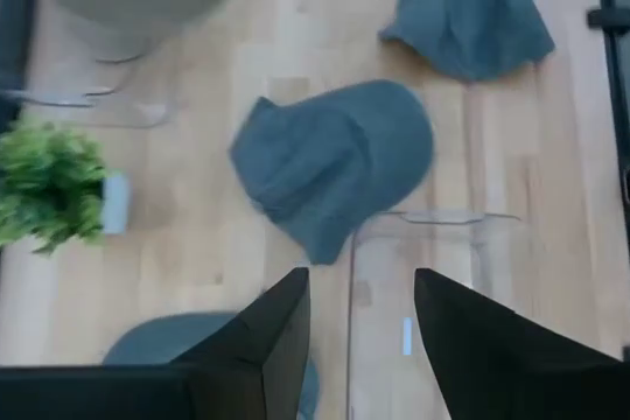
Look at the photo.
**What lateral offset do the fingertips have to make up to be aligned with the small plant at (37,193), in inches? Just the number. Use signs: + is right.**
-10

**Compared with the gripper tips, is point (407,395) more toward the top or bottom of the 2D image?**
bottom

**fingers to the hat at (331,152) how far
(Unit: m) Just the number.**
0.29

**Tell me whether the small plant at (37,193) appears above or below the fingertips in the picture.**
above

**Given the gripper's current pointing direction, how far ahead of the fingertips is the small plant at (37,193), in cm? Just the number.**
20

